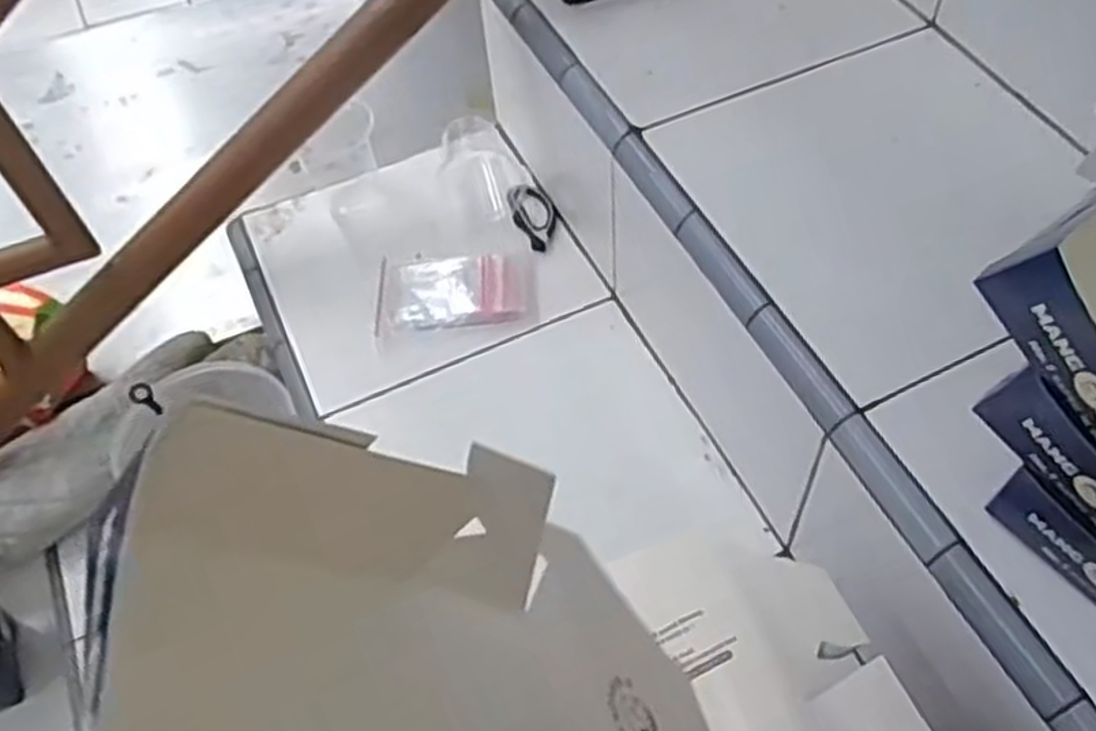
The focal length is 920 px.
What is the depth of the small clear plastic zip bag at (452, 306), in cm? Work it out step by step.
Edge pixels: (376, 306), (530, 293)
Actual size ~ 14.7 cm
Apparent size = sqrt((530 - 376)**2 + (306 - 293)**2) = 155 px
Depth = focal length * actual size / apparent size = 920 * 14.7 / 155 = 87.3 cm
